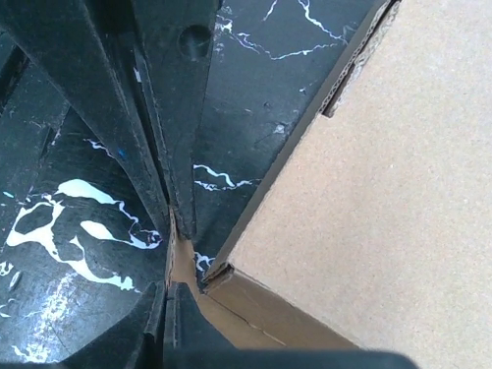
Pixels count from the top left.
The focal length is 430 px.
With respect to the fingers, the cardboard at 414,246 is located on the right.
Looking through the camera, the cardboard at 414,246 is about 137 millimeters away.
